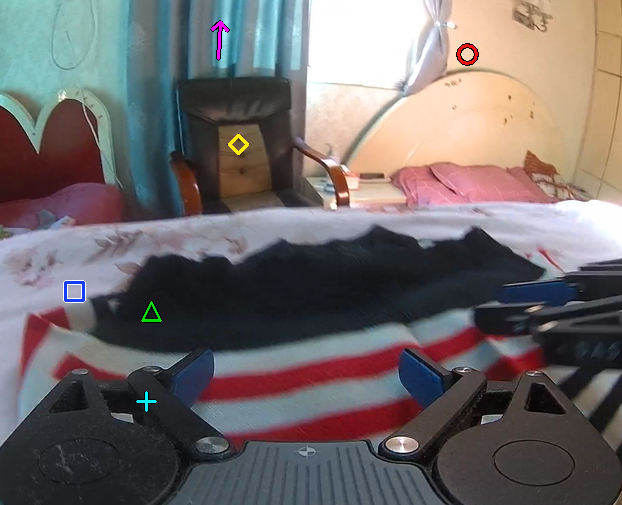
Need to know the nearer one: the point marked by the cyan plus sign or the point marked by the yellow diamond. point marked by the cyan plus sign
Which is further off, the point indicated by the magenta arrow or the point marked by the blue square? point indicated by the magenta arrow
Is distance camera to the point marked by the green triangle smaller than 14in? yep
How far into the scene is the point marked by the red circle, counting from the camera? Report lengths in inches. 57.5
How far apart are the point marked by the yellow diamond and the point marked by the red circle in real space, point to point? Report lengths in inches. 55.0
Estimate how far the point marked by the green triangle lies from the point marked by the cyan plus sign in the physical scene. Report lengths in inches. 5.8
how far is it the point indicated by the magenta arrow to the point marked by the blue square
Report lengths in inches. 52.3
